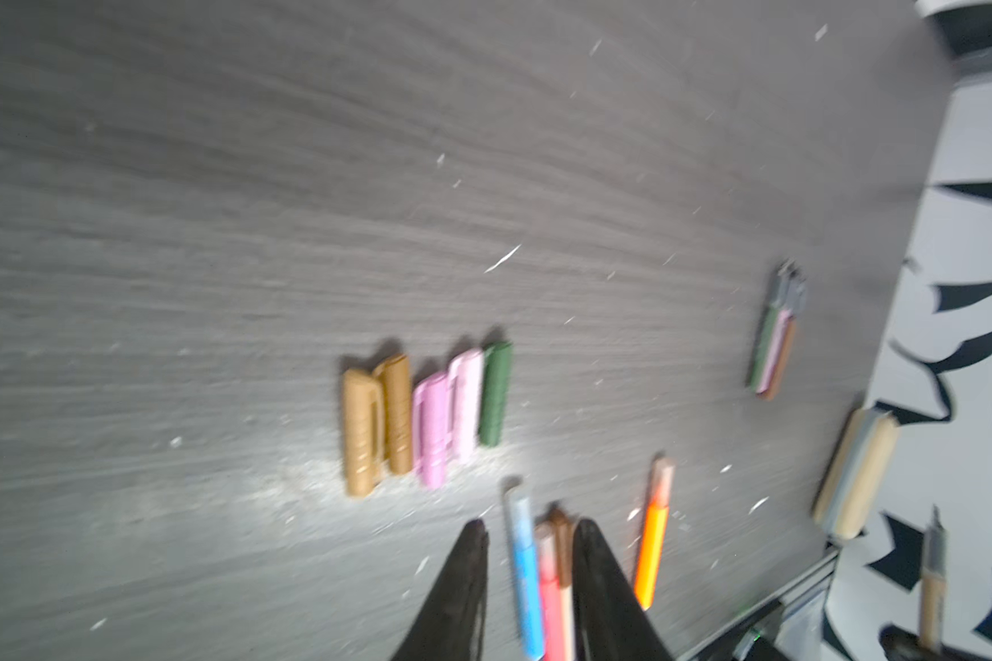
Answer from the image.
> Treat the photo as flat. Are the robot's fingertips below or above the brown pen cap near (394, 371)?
below
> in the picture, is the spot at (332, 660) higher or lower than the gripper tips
lower
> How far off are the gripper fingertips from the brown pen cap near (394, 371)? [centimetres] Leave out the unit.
11.3
